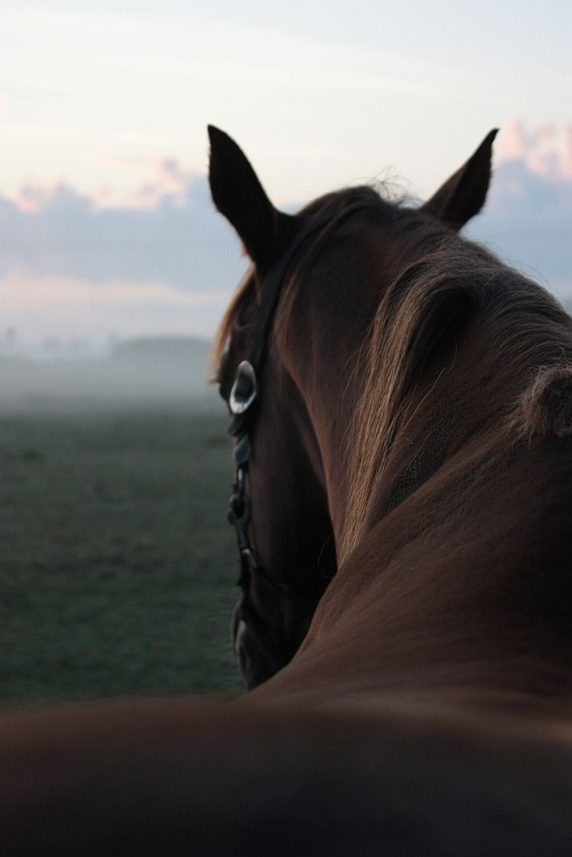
Estimate the camera's range to the metal buckle located at [243, 388]. A rough figure will do. Say it as you would aloud.
=> one hundred fifty-two centimetres
what depth is the bridle located at [248, 416] at
A rough figure will do. Say it as you would aloud.
=> one hundred fifty-two centimetres
What is the maximum extent of the metal buckle located at [243, 388]? A rough figure will do. Say it as you would aloud.
=> six centimetres
